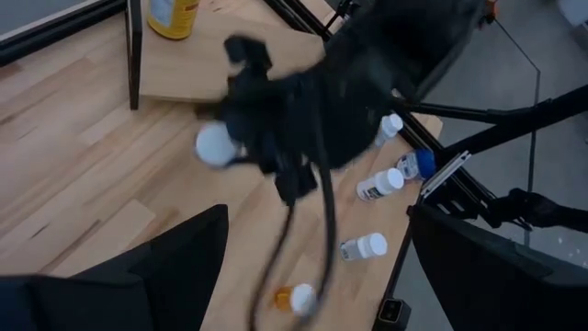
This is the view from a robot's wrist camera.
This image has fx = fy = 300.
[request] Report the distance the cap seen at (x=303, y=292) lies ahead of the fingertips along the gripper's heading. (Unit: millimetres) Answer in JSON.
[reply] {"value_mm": 261}
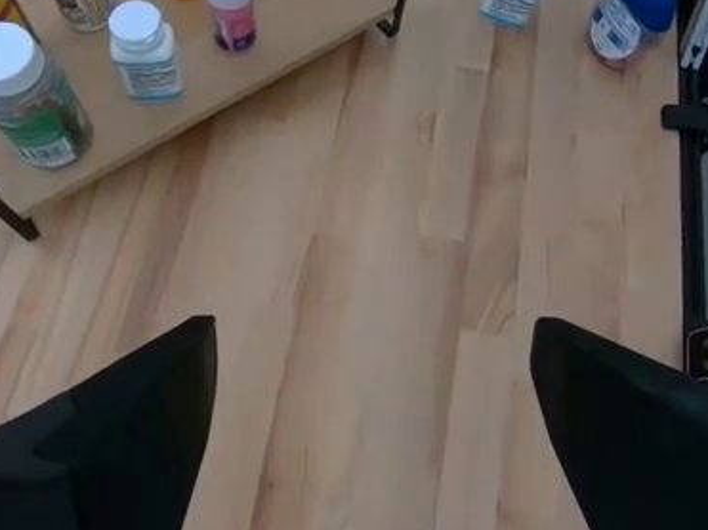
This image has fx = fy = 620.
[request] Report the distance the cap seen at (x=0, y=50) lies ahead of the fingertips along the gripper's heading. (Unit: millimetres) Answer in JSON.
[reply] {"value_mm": 337}
